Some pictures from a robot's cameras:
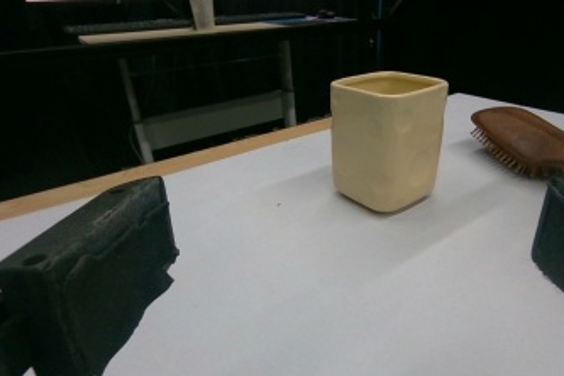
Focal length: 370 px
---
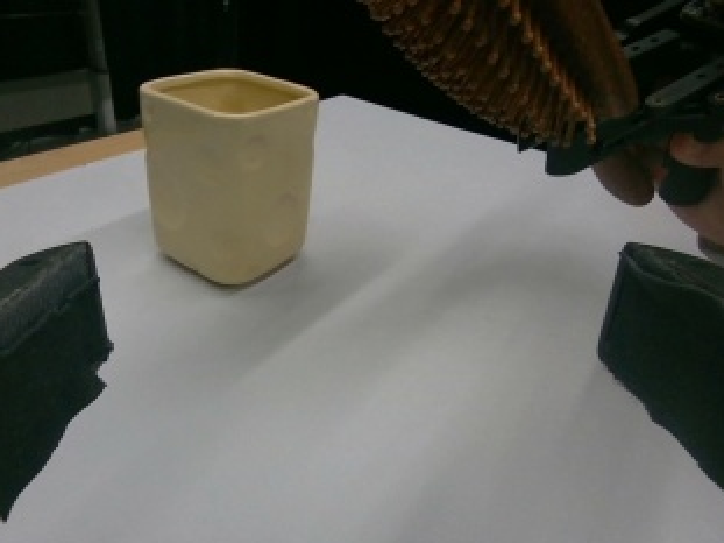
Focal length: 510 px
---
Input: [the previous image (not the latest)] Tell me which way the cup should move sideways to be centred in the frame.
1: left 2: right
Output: 1
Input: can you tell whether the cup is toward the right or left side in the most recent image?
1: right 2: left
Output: 2
